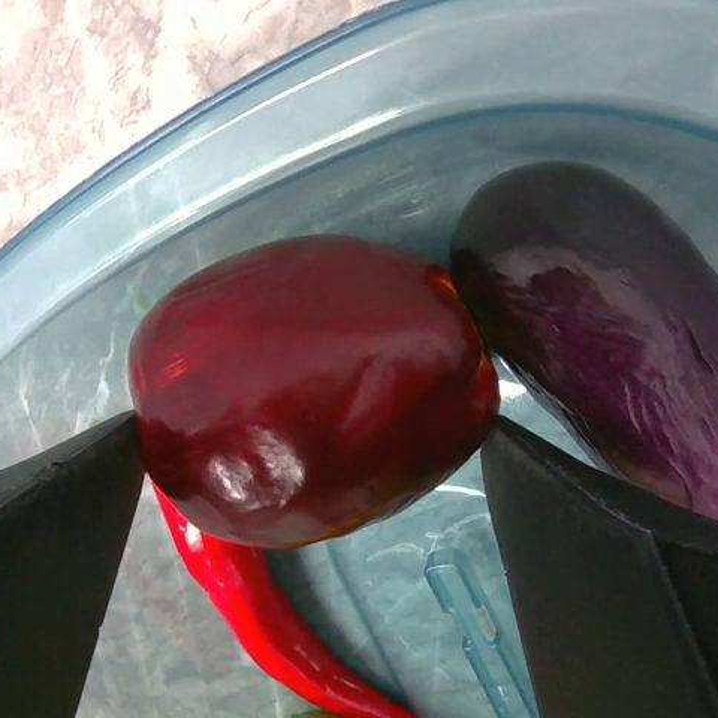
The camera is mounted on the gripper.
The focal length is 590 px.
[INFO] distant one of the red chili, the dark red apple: The red chili.
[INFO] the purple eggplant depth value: 11.4 cm.
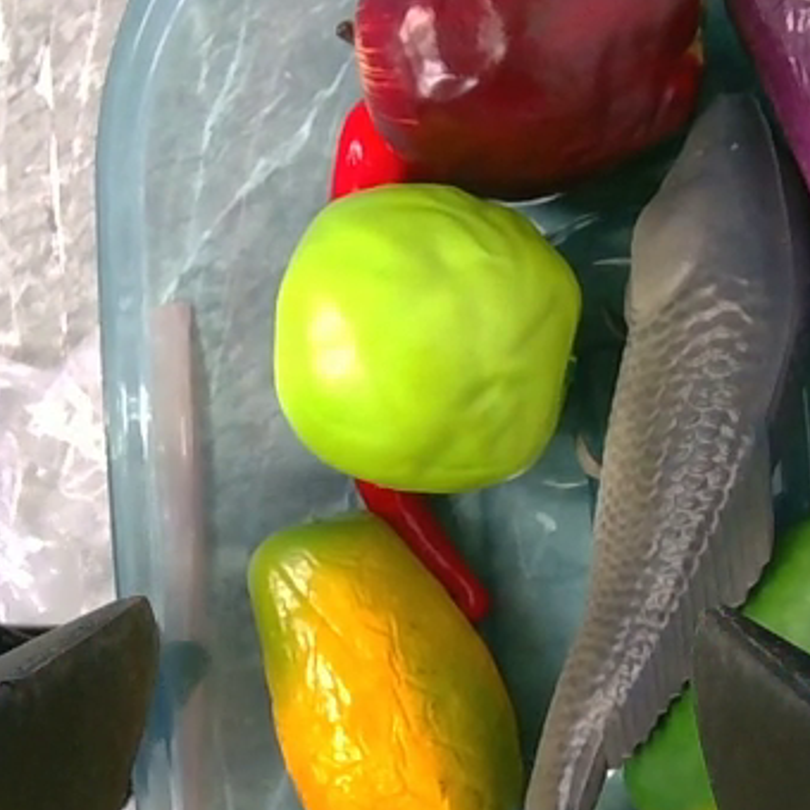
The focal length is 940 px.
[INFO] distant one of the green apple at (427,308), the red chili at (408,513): The red chili.
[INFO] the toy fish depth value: 19.9 cm.
